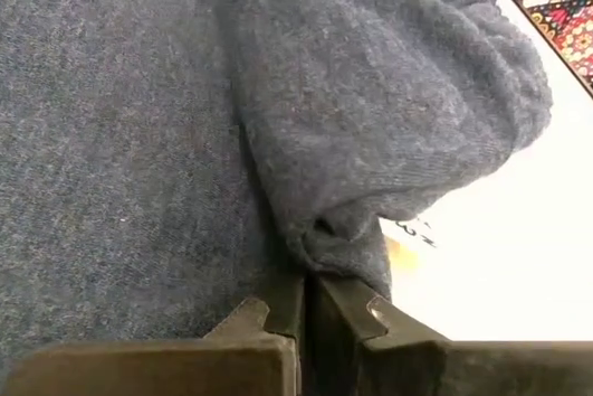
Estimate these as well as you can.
1. Where is the dark blue-grey garment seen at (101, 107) left-right relative to the gripper fingers, and how far?
A: left by 5.7 centimetres
B: right by 5.7 centimetres
A
2. What depth does the camera see the dark blue-grey garment at?
A: 10.1 centimetres
B: 16.0 centimetres
A
3. Looking through the wrist camera, do I go up or down to face the dark blue-grey garment head-on?
A: down
B: up
B
